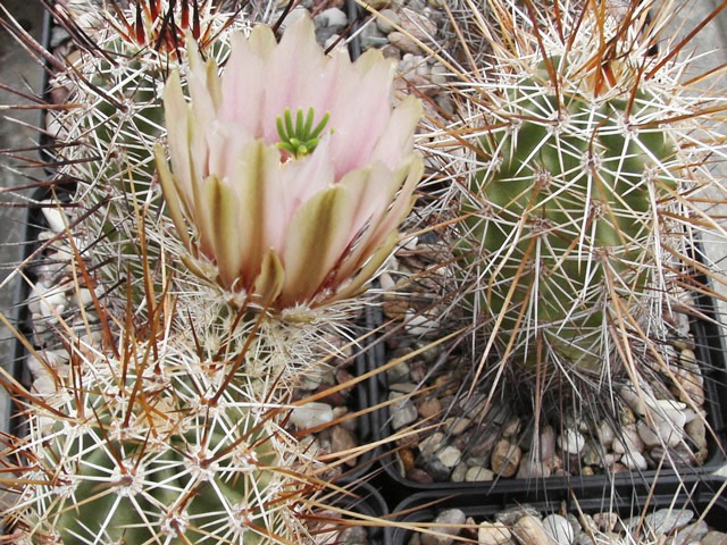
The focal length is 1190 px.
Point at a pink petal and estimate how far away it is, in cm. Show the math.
Pixel: (247, 78)
Edge pixels: (241, 125), (256, 27)
Apparent size = sqrt((256 - 241)^2 + (125 - 27)^2) = 99 px
Actual size: about 1.9 cm
Depth = focal length * actual size / apparent size = 1190 * 1.9 / 99 = 22.8 cm
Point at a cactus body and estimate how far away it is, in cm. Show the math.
Pixel: (567, 212)
Edge pixels: (535, 360), (585, 97)
Apparent size = sqrt((585 - 535)^2 + (360 - 97)^2) = 268 px
Actual size: about 6.5 cm
Depth = focal length * actual size / apparent size = 1190 * 6.5 / 268 = 28.9 cm
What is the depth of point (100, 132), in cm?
29.9
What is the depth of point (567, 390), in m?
0.347
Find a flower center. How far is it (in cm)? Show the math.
Pixel: (300, 132)
Edge pixels: (277, 145), (328, 115)
Apparent size = sqrt((328 - 277)^2 + (145 - 115)^2) = 59 px
Actual size: about 1.1 cm
Depth = focal length * actual size / apparent size = 1190 * 1.1 / 59 = 22.2 cm
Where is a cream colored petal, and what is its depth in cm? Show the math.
Pixel: (258, 203)
Edge pixels: (249, 287), (259, 140)
Apparent size = sqrt((259 - 249)^2 + (287 - 140)^2) = 147 px
Actual size: about 2.7 cm
Depth = focal length * actual size / apparent size = 1190 * 2.7 / 147 = 21.9 cm
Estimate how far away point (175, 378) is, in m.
0.248
